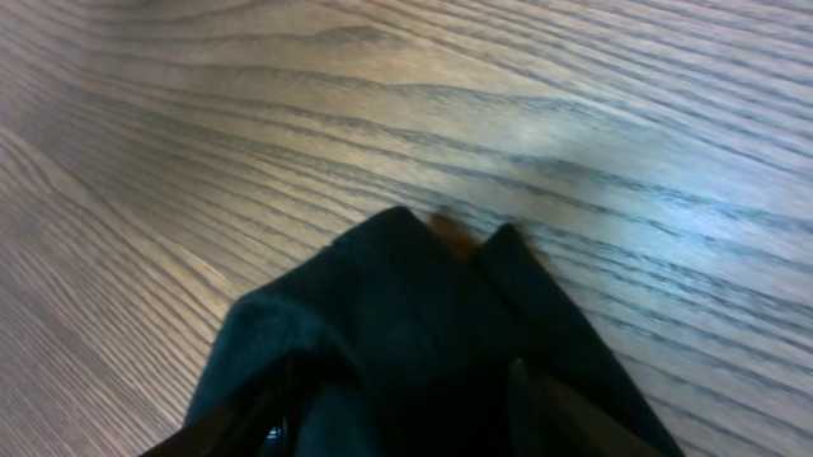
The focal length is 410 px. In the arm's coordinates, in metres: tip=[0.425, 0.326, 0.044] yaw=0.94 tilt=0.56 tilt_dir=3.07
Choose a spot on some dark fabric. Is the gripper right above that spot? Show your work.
Dark fabric: at (427, 317)
Spot straight below the gripper: (410, 369)
Gap right in the picture ≈ 0.002 m
Gap up in the picture ≈ 0.011 m
Picture right, in the arm's axes = (cos(yaw), sin(yaw)) = (cos(0.94), sin(0.94)) = (0.590, 0.808)
Picture up, in the arm's axes = (-sin(yaw), cos(yaw)) = (-0.808, 0.590)
Move = gap right × picture right + gap up × picture up = 0.002 × (0.590, 0.808) + 0.011 × (-0.808, 0.590) = (-0.008, 0.008) m
Goal = tip + move = (0.425, 0.326) + (-0.008, 0.008) = (0.417, 0.334) m
Distance to move = √((-0.008)² + 0.008²) = 0.011 m
Lined up (within 0.02 m)? 0.011 < 0.02, so yes
